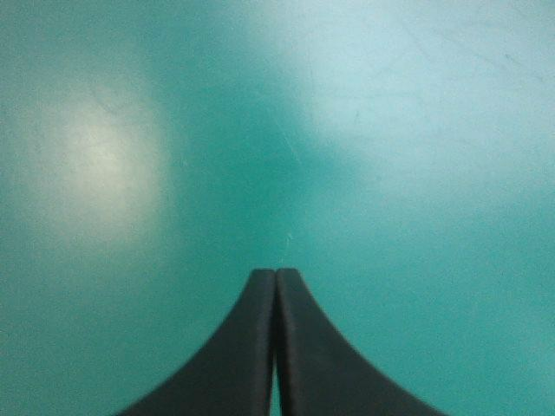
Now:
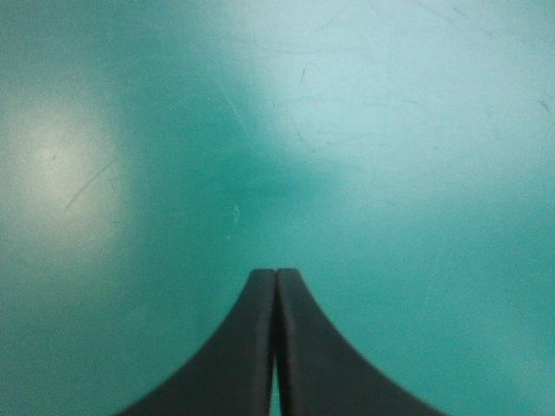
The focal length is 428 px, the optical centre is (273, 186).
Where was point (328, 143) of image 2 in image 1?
[377, 177]
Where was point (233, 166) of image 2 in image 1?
[286, 197]
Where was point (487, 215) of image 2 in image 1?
[533, 248]
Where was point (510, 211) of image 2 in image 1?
out of view
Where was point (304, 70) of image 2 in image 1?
[356, 109]
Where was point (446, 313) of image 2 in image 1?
[487, 340]
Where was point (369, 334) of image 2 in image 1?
[411, 356]
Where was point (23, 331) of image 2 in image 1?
[95, 339]
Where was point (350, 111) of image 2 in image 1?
[399, 147]
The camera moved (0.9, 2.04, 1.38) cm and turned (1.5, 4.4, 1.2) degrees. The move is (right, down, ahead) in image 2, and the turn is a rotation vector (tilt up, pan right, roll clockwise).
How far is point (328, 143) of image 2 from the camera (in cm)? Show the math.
Same point in image 1: (377, 177)
Lens distortion: small
Without the rotation = (377, 177) rotated by (-1.5, -4.4, -1.2) degrees = (343, 186)
Shift in y = 186 - 143 = 43 px
Pixels from centre = 186 - 186 = 0 px
Depth = (focal length * move down - pixels from centre * move ahead) / shift = (428 * 2.04 - 0 * 1.38) / 43 = (873.12 - 0) / 43 = 873.12 / 43 = 20.3 cm
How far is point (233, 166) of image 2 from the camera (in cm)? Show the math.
Same point in image 1: (286, 197)
Lens distortion: small
Without the rotation = (286, 197) rotated by (-1.5, -4.4, -1.2) degrees = (253, 208)
Shift in y = 208 - 166 = 42 px
Pixels from centre = 208 - 186 = 22 px
Depth = (focal length * move down - pixels from centre * move ahead) / shift = (428 * 2.04 - 22 * 1.38) / 42 = (873.12 - 30.36) / 42 = 842.76 / 42 = 20.1 cm
